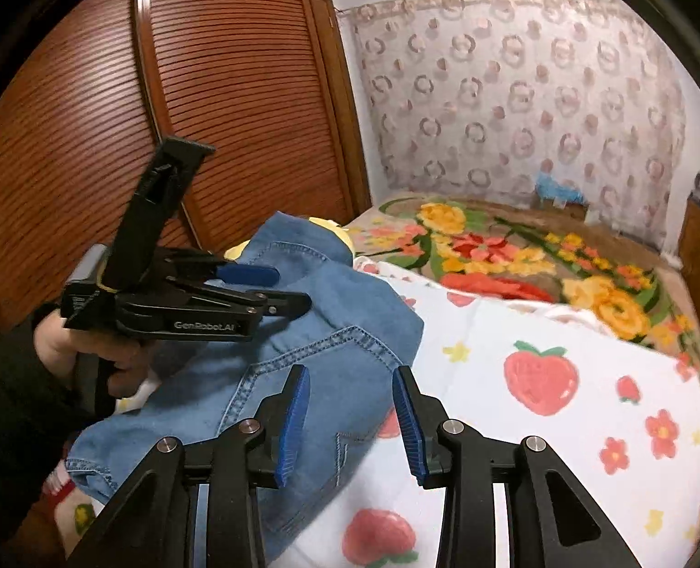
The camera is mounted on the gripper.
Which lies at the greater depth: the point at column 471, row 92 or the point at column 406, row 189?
the point at column 406, row 189

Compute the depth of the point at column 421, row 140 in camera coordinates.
1.76 m

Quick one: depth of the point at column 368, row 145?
2.00 m

